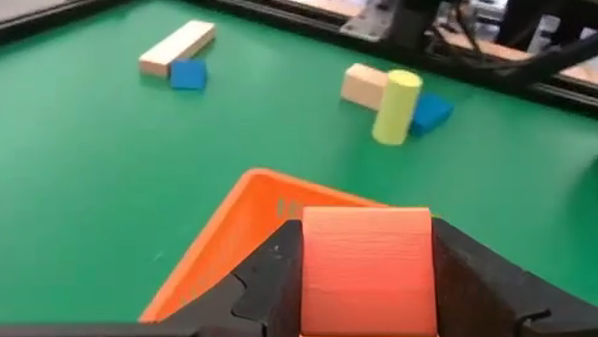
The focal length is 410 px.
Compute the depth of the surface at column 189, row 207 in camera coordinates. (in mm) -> About 277 millimetres from the camera.
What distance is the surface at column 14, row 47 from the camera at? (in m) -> 0.420 metres from the camera.
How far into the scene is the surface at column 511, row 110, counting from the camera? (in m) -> The camera is 0.431 metres from the surface at column 511, row 110.
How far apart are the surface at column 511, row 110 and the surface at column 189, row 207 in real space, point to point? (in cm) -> Roughly 35.2 centimetres in a straight line.
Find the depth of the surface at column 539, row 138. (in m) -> 0.392 metres from the camera.
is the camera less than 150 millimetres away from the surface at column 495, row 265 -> Yes
